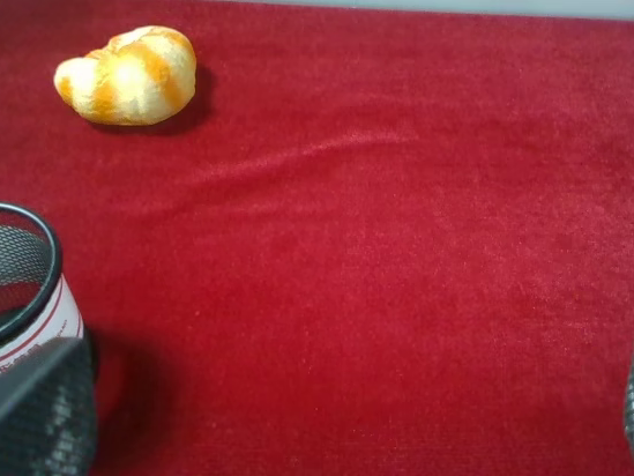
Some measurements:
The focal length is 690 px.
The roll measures 0.103 m across.
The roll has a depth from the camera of 0.523 m.
